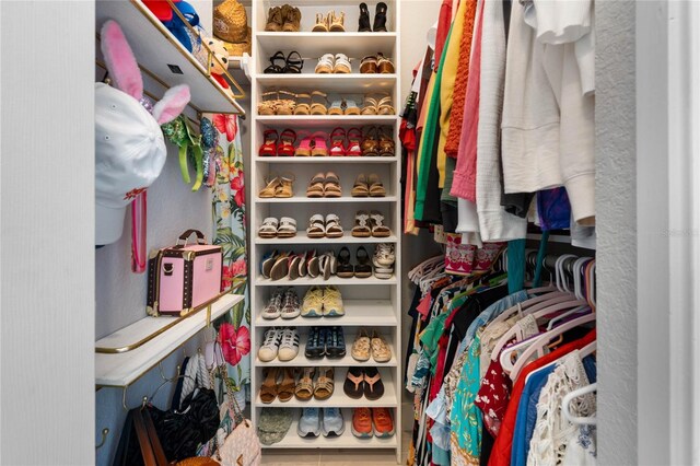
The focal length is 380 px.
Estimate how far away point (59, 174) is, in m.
0.506
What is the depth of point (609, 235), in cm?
54.0
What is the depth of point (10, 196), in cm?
44.8
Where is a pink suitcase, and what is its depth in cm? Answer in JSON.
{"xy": [184, 276], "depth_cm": 97.7}
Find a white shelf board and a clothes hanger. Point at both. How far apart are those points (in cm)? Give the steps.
White shelf board: pixel (152, 348), depth ≈ 81.7 cm
Clothes hanger: pixel (544, 344), depth ≈ 78.7 cm
Offset across the image ≈ 82.3 cm
Depth offset = 81.7 - 78.7 = 3.0 cm
Straight-line distance = √(offset across the image² + depth offset²) = √(82.3² + 3.0²) = 82.4 cm
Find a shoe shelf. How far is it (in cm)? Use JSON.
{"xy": [348, 319], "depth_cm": 167.3}
